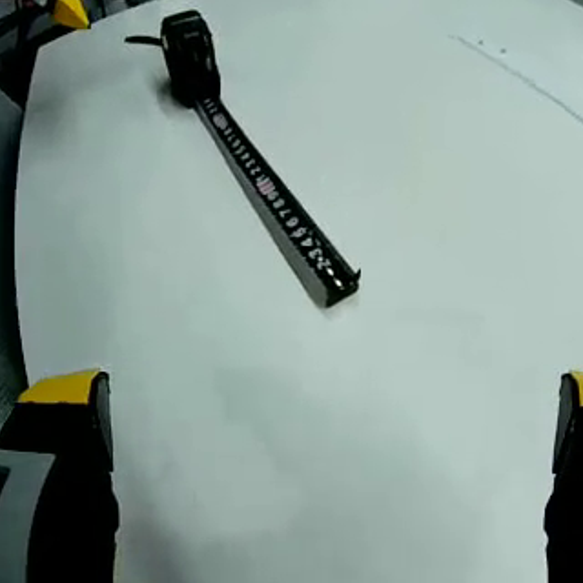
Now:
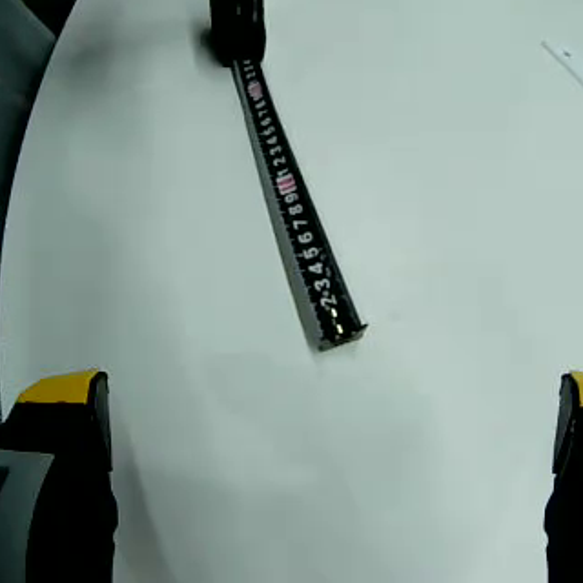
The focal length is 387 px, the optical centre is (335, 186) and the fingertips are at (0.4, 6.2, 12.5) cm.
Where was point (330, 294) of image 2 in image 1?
[324, 258]
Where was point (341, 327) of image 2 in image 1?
[339, 280]
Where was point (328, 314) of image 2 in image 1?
[326, 274]
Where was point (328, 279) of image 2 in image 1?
[320, 248]
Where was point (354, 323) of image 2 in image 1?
[349, 274]
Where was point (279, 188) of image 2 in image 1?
[261, 190]
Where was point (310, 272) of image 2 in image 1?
[303, 246]
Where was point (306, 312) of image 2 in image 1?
[307, 276]
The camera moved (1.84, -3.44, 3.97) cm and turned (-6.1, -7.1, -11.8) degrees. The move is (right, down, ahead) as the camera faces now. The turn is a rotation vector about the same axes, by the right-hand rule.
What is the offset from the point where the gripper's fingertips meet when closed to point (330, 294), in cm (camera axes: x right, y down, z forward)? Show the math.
In image 1: (324, 258)
Lens distortion: small
Corrected for the turn = (324, 258) rotated by (6.1, 7.1, 11.8) degrees = (361, 218)
Shift in y = 218 - 294 = -76 px
Pixels from centre = 218 - 186 = 32 px
Depth = (focal length * move down - pixels from centre * move ahead) / shift = (387 * (-3.44) - 32 * 3.97) / (-76) = (-1331.28 - 127.04) / (-76) = -1458.32 / (-76) = 19.2 cm
Right of the camera ≈ -0.3 cm
Down from the camera ≈ 5.5 cm
From the fingertips = (right, down, depth) - fingertips = (-0.3, 5.5, 19.2) - (0.4, 6.2, 12.5) = (-0.7, -0.7, 6.7) cm
Is that point where the fingertips would close? no
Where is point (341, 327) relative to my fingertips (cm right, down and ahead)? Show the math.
In image 1: (339, 280)
Lens distortion: small
Corrected for the turn = (339, 280) rotated by (6.1, 7.1, 11.8) degrees = (371, 242)
Shift in y = 242 - 327 = -85 px
Pixels from centre = 242 - 186 = 56 px
Depth = (focal length * move down - pixels from centre * move ahead) / shift = (387 * (-3.44) - 56 * 3.97) / (-85) = (-1331.28 - 222.32) / (-85) = -1553.6 / (-85) = 18.3 cm
Right of the camera ≈ 0.3 cm
Down from the camera ≈ 6.9 cm
From the fingertips = (right, down, depth) - fingertips = (0.3, 6.9, 18.3) - (0.4, 6.2, 12.5) = (-0.1, 0.7, 5.8) cm
Is that point where the fingertips would close? no
